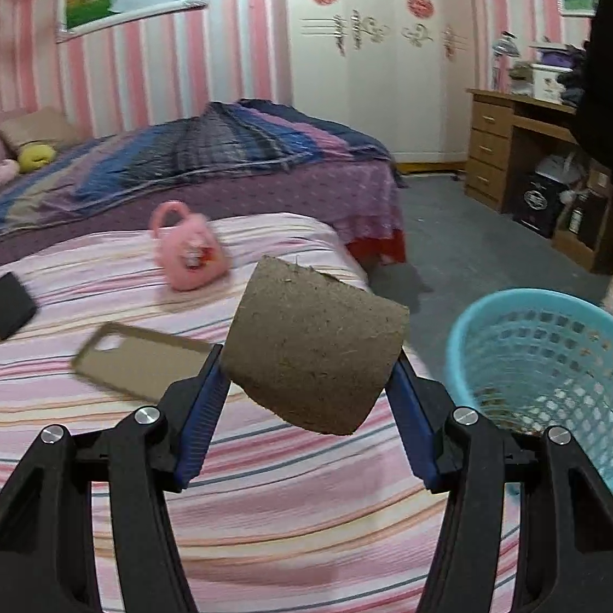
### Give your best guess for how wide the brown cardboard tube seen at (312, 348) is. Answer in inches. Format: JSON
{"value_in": 2.1}

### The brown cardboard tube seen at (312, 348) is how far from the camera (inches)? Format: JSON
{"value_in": 4.1}

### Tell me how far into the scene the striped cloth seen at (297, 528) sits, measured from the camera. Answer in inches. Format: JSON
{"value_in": 6.1}

